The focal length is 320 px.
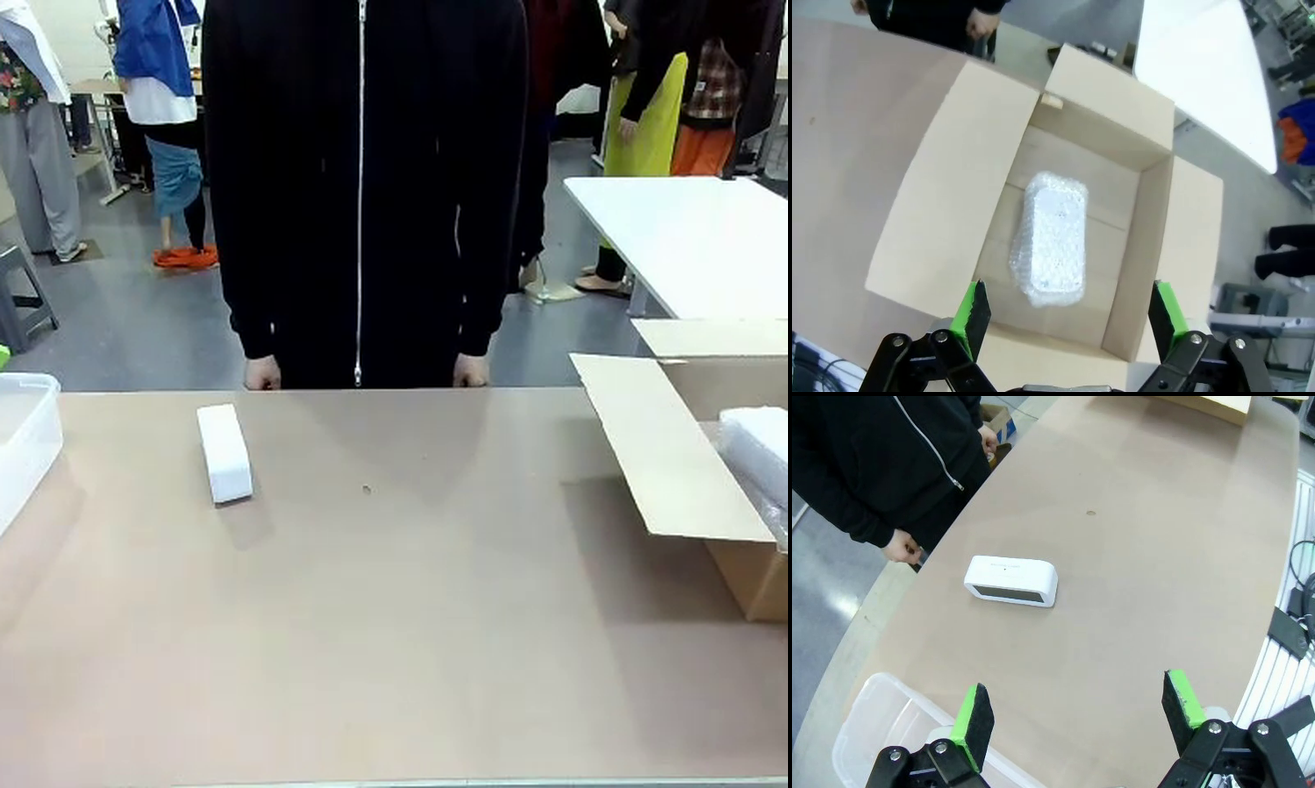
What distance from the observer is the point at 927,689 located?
487 mm

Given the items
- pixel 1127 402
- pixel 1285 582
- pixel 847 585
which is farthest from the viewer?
pixel 847 585

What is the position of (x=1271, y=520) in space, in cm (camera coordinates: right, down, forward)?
(40.5, -13.5, 48.3)

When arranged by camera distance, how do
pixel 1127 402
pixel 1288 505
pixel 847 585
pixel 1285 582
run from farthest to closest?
pixel 847 585
pixel 1127 402
pixel 1285 582
pixel 1288 505

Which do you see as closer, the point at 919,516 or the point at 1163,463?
the point at 1163,463

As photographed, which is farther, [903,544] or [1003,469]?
[903,544]

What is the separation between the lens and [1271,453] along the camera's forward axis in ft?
1.756

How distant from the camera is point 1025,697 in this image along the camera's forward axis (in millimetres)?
457

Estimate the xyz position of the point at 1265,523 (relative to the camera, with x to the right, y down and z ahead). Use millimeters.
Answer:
(388, -127, 483)

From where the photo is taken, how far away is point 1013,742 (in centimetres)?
43.5

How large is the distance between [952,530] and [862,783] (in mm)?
492

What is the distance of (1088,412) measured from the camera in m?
0.658

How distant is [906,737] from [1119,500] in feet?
1.848

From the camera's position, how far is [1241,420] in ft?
1.822

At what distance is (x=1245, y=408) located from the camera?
44.2 centimetres

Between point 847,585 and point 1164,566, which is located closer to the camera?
point 1164,566

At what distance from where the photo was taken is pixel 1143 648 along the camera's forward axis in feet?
1.485

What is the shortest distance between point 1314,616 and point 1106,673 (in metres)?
0.497

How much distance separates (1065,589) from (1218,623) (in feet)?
0.817

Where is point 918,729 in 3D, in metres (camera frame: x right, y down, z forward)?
(-0.226, 0.230, 0.464)

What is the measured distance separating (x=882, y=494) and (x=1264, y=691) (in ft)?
2.899

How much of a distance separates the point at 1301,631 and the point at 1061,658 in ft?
1.669

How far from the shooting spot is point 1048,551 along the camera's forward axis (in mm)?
540
